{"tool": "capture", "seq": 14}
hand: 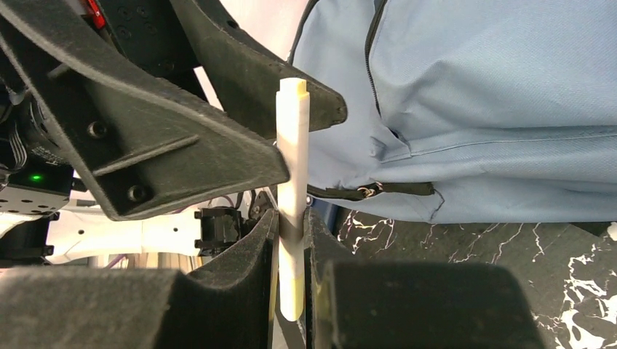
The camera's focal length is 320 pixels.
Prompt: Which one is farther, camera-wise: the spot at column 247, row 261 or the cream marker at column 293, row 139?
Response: The cream marker at column 293, row 139.

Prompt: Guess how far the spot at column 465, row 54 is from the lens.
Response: 19 centimeters.

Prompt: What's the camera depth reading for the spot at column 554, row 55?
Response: 16 centimeters.

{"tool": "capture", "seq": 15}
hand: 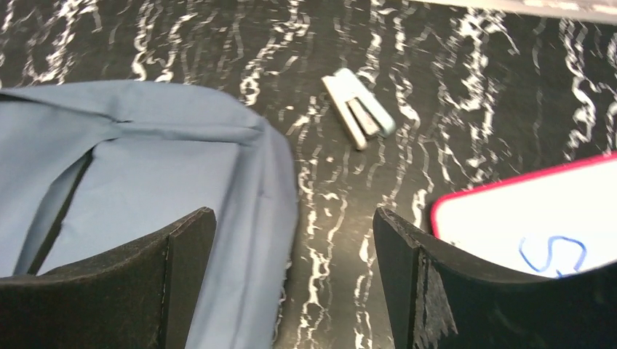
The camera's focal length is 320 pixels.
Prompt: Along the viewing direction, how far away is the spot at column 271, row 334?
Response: 30 centimeters.

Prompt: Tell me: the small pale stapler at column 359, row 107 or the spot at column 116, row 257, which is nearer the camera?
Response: The spot at column 116, row 257.

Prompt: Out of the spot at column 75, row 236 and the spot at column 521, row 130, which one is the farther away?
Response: The spot at column 521, row 130.

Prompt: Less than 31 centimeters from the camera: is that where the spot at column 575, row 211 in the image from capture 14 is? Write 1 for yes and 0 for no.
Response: 1

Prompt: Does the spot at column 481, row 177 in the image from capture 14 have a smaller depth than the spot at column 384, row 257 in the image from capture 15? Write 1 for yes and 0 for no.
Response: 0

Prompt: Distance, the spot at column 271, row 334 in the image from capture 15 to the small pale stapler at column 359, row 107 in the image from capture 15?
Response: 27 centimeters.

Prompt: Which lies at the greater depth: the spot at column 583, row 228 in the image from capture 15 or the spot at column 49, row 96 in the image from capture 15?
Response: The spot at column 49, row 96 in the image from capture 15.

